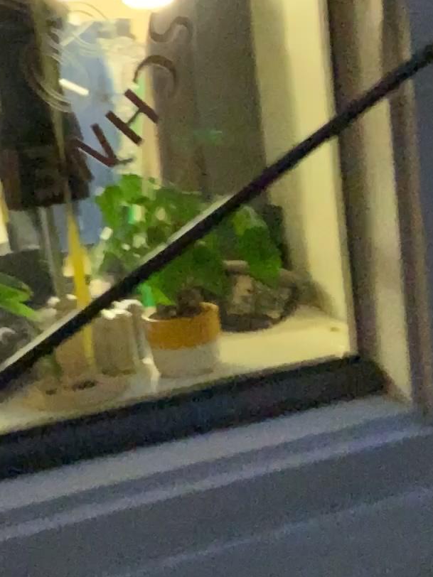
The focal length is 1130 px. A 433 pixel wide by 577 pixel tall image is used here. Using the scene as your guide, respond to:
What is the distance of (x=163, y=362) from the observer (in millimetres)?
2048

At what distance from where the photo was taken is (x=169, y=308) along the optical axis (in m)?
2.07

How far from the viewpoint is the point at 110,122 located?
179 cm

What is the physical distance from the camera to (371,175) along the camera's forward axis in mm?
2116

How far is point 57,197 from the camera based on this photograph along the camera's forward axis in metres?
1.82

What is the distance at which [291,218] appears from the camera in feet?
7.64

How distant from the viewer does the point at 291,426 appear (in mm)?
1831

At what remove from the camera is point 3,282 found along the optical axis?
77.7 inches
